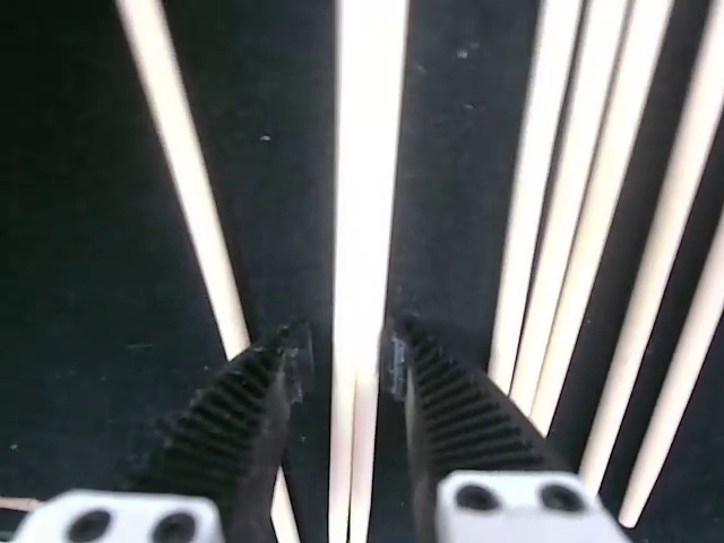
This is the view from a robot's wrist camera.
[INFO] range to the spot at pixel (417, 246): 0.113 metres.
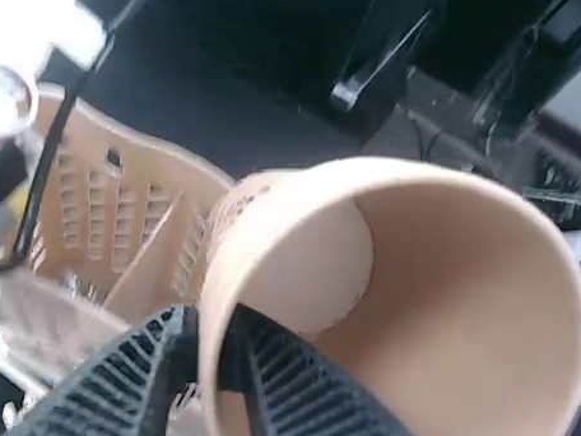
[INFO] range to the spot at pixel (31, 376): 0.314 metres.
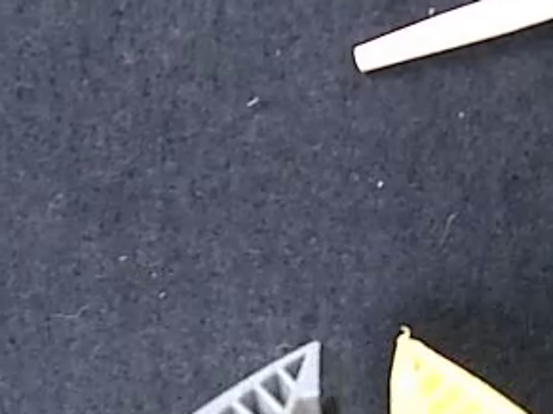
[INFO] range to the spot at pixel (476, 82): 0.130 metres.
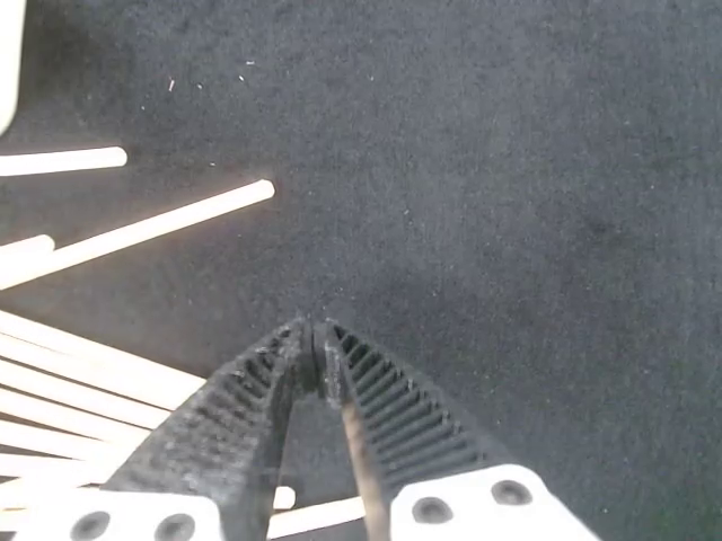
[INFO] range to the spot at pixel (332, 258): 0.160 metres.
